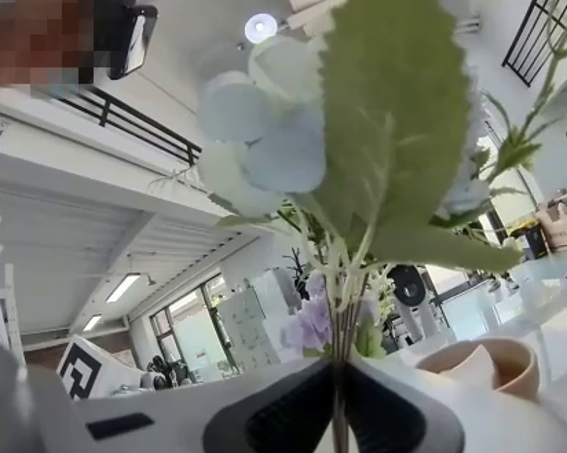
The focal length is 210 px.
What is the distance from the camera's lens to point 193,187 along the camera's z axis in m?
2.585

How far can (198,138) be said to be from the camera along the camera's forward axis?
12.826 ft

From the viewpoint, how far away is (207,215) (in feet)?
8.966

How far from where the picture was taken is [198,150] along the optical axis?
3.474m

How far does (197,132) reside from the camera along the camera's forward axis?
12.994 feet

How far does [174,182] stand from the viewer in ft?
7.727

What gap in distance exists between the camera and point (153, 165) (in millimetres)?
2059

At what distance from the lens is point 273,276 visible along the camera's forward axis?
10.774 ft

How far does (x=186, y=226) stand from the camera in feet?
10.676
